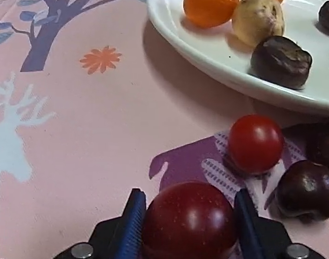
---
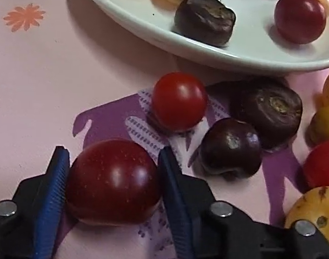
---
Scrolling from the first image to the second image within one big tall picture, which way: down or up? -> down
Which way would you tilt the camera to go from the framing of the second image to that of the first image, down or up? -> up
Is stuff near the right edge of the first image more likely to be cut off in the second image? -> no
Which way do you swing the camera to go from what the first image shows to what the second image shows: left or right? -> right
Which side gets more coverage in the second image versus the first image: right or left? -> right
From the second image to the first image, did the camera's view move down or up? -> up
